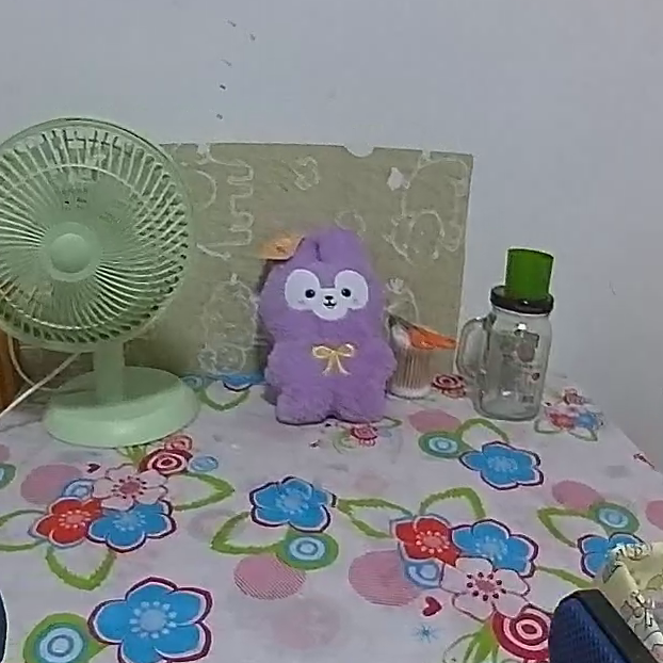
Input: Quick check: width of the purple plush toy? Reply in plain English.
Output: Around 12.9 cm across.
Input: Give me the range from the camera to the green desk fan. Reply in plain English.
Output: 51.8 cm.
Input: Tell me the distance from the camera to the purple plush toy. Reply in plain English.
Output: It's roughly 69.8 cm from the lens.
